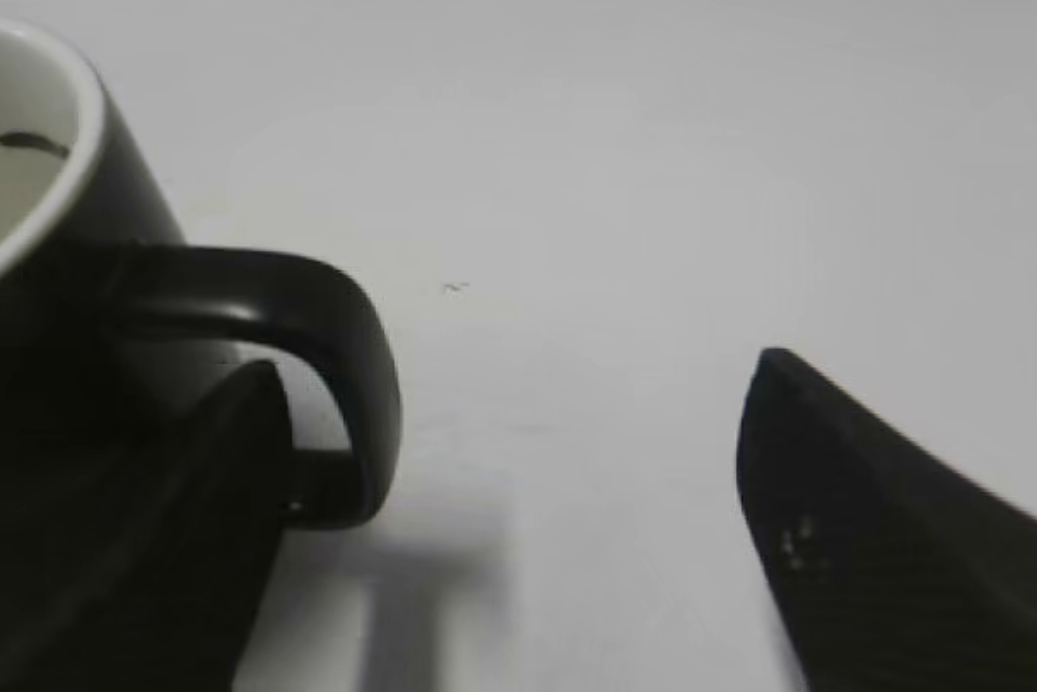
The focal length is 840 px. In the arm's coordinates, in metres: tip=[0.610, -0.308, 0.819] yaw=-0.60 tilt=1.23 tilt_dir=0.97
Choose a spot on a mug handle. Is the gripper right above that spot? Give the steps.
Mug handle: at (298, 306)
Going straight down, the gripper lands at: (519, 573)
Gap right in the image ≈ -0.027 m
Gap up in the image ≈ 0.001 m
Image right, in the arm's axes = (cos(yaw), sin(yaw)) = (cos(-0.60), sin(-0.60)) = (0.825, -0.565)
Image up, in the arm's axes = (-sin(yaw), cos(yaw)) = (0.565, 0.825)
Move = gap right * image right + gap up * image up = -0.027 * (0.825, -0.565) + 0.001 * (0.565, 0.825) = (-0.022, 0.016) m
Target = tip + move = (0.610, -0.308) + (-0.022, 0.016) = (0.588, -0.292) m
Length of the move = sqrt((-0.022)^2 + 0.016^2) = 0.027 m
Lined up (within 0.02 m)? 0.027 >= 0.02, so no
